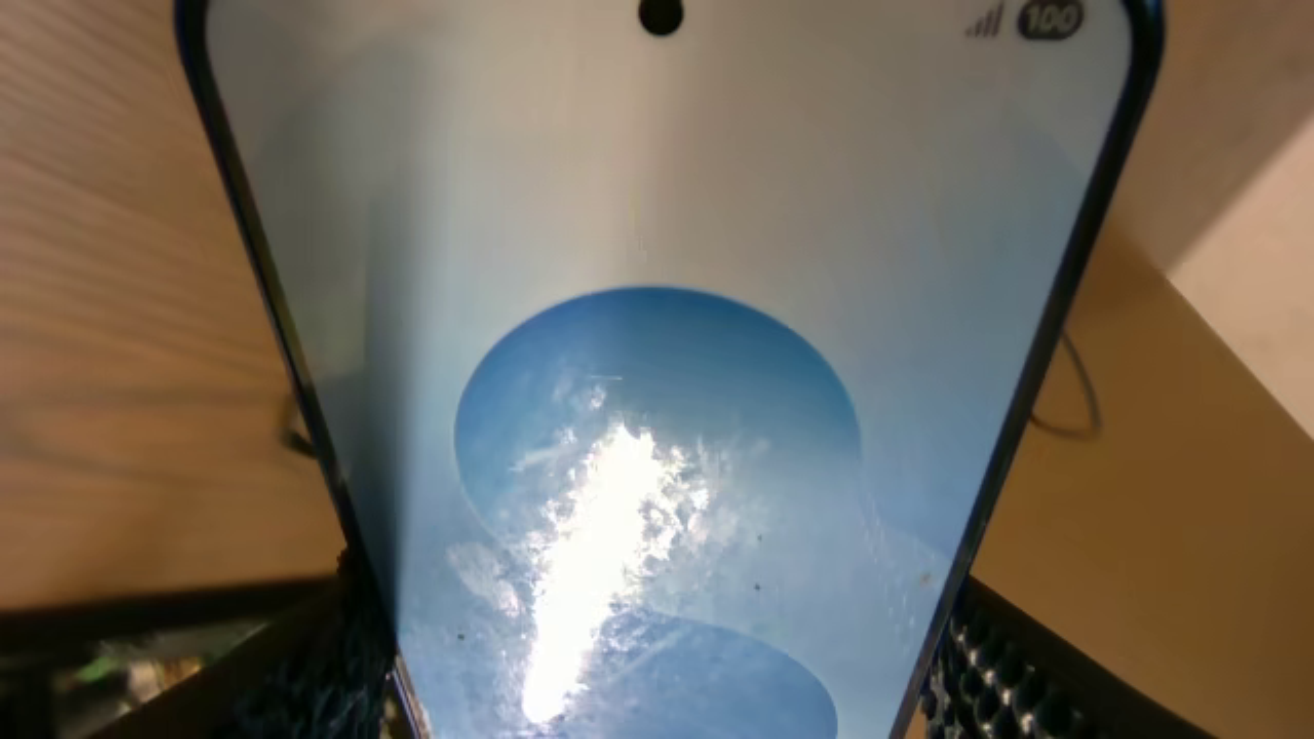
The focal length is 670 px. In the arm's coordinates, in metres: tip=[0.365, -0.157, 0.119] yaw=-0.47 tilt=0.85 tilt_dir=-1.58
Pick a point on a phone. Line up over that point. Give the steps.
Phone: at (668, 237)
Going straight down, the gripper lands at: (656, 606)
Offset right in the image: about 0.016 m
Offset up in the image: about 0.046 m
Image right, in the arm's axes = (cos(yaw), sin(yaw)) = (cos(-0.47), sin(-0.47)) = (0.892, -0.453)
Image up, in the arm's axes = (-sin(yaw), cos(yaw)) = (0.453, 0.892)
Move = offset right * image right + offset up * image up = 0.016 * (0.892, -0.453) + 0.046 * (0.453, 0.892) = (0.035, 0.034) m
New position = tip + move = (0.365, -0.157) + (0.035, 0.034) = (0.400, -0.123) m
Length of the move = sqrt(0.035^2 + 0.034^2) = 0.049 m
Lined up before moving (within 0.02 m)? 0.049 >= 0.02, so no
